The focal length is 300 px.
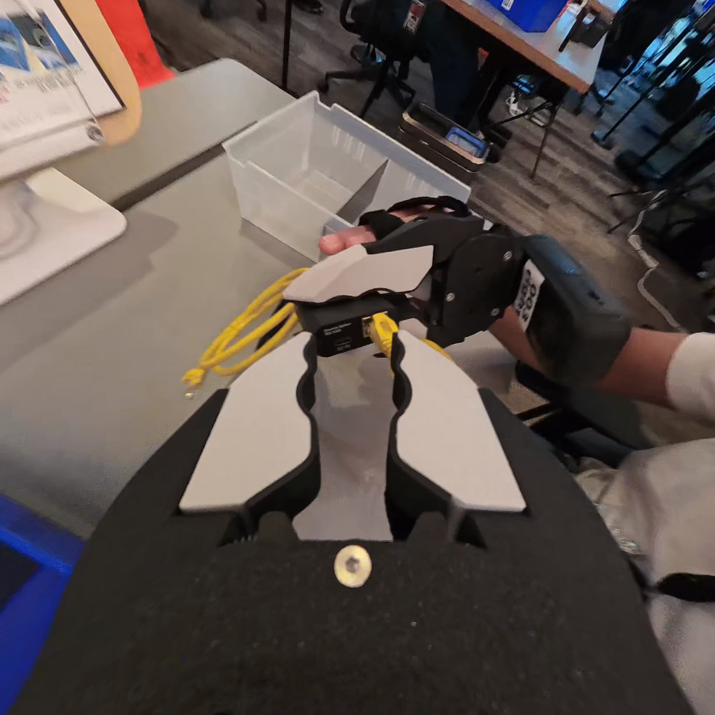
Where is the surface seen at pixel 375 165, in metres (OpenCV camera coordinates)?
(0.029, -0.311, 0.486)

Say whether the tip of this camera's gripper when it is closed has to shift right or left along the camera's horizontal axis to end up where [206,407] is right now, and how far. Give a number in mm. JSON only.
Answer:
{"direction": "left", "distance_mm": 42}

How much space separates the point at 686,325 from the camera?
1.995 m

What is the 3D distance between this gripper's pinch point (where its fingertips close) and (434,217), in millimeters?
85

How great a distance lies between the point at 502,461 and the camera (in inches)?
2.78

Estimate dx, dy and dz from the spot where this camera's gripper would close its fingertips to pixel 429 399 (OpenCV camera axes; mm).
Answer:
(22, 22, -55)

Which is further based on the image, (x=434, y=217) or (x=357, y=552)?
(x=434, y=217)

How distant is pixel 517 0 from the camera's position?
116.6 centimetres

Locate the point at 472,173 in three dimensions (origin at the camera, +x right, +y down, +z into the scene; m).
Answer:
(0.526, -0.842, 1.375)

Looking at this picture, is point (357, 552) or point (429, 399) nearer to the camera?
point (357, 552)

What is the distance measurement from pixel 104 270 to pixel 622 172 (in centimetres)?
399.1

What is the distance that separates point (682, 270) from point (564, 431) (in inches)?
111.38

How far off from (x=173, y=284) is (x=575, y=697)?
0.437 metres

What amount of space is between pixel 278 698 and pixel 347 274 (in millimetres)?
160

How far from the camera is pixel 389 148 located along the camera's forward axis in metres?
0.462

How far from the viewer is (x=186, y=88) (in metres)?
0.526

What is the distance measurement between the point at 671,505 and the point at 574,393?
178 mm

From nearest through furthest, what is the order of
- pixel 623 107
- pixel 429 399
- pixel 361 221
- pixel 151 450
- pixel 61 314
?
pixel 429 399 < pixel 361 221 < pixel 151 450 < pixel 61 314 < pixel 623 107

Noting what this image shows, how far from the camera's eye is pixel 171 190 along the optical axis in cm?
42.7

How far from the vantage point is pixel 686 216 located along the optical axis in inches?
96.70

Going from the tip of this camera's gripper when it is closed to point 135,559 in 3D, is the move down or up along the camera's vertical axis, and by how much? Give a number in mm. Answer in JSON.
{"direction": "down", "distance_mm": 46}

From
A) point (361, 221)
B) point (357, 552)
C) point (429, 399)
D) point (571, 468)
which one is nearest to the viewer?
point (357, 552)

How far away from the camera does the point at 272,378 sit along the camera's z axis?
97 mm

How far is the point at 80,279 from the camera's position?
0.339 metres

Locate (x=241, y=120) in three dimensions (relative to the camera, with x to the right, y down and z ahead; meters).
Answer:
(-0.205, -0.420, 0.532)

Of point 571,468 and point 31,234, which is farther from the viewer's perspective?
point 571,468

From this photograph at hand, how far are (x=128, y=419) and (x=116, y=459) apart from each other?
1.49 inches
